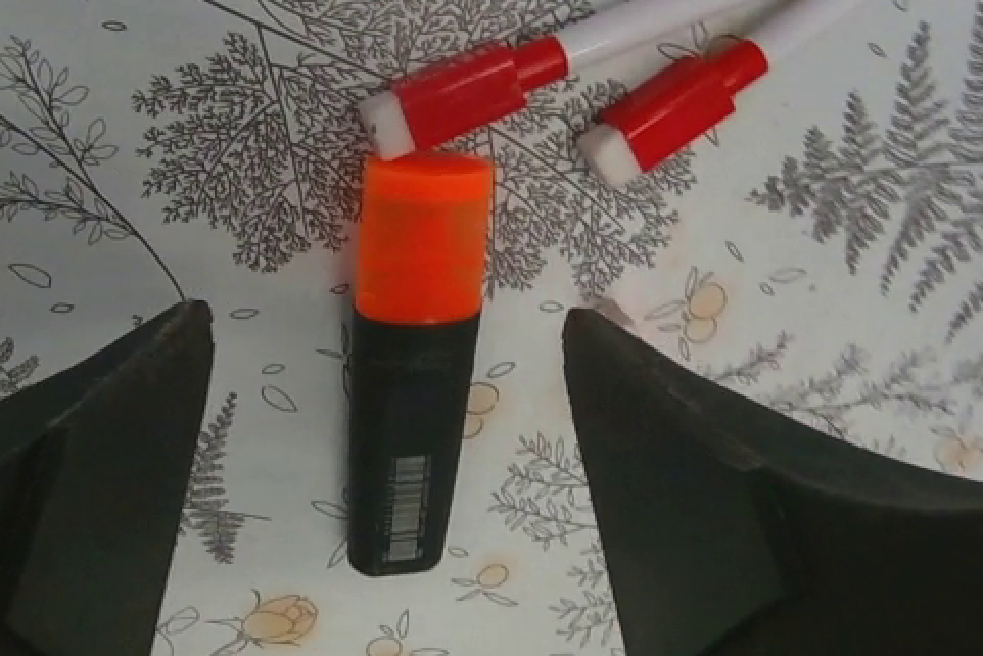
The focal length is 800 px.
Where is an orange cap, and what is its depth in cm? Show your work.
Location: (424, 223)
Opposite edges: (414, 323), (430, 154)
Apparent size = sqrt((430 - 414)**2 + (323 - 154)**2) = 170 px
Actual size ~ 3.4 cm
Distance from the camera = focal length * actual size / apparent size = 800 * 3.4 / 170 = 16.0 cm
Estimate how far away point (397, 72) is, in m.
0.16
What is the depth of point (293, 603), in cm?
20.7
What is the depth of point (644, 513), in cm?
10.5
